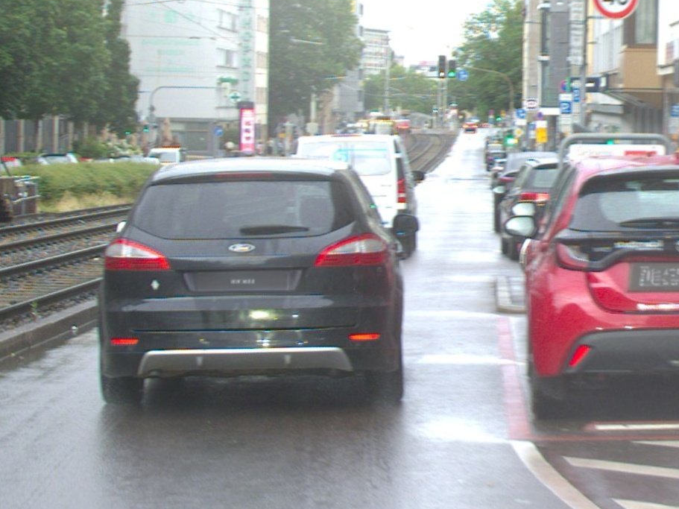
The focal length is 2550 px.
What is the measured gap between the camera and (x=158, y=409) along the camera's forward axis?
46.4 feet

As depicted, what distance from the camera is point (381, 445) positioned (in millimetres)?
13873

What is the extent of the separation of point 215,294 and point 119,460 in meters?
1.04

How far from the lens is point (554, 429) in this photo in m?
14.2

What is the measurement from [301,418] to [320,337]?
640mm

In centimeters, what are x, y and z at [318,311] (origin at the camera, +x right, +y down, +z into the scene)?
(-11, 31, 1408)

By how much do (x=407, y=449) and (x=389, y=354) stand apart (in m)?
0.74

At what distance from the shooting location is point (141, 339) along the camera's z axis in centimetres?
1420

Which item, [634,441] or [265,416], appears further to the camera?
[265,416]

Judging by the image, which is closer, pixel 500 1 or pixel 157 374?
pixel 157 374

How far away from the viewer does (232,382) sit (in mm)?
14104

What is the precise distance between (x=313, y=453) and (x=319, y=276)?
97cm

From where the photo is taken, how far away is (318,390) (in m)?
14.9

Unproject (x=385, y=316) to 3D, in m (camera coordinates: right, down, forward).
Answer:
(0.26, 0.34, 14.22)

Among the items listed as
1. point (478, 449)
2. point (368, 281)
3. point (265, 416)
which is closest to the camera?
point (478, 449)

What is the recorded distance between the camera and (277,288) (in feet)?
46.1

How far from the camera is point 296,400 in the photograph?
14119 mm

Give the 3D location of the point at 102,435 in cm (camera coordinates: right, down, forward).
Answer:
(-129, 98, 1403)

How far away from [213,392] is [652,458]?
2848 mm

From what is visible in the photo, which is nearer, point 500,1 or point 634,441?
point 634,441

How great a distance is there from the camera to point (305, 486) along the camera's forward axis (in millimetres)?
11995

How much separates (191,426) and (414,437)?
131 cm

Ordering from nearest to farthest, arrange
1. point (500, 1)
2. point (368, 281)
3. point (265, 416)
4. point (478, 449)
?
point (478, 449) < point (368, 281) < point (265, 416) < point (500, 1)
